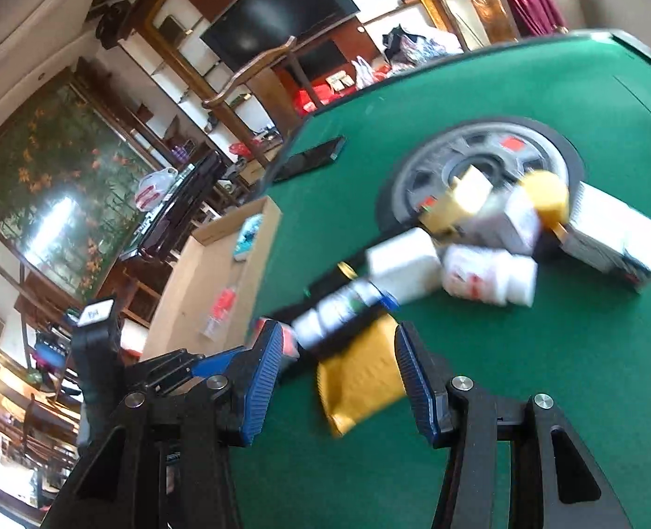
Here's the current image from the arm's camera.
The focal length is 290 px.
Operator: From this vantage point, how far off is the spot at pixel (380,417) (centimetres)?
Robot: 17.9 centimetres
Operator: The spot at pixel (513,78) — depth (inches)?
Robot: 12.0 inches
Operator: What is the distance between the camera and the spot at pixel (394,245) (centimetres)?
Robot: 20.6 centimetres
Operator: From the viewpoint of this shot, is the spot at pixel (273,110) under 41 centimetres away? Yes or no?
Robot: no
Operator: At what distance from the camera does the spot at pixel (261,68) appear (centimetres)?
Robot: 82.4 centimetres
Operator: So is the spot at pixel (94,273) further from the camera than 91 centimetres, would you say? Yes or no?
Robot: yes
